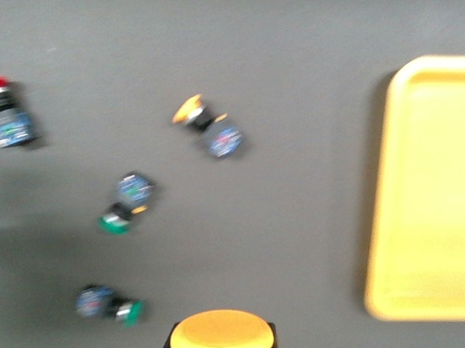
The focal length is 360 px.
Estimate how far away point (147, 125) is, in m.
0.457
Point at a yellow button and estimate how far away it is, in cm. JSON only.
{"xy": [213, 341], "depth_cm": 12.8}
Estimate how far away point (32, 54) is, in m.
0.436
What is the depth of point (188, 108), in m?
0.426
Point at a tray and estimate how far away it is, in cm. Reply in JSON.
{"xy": [454, 243], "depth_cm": 49.5}
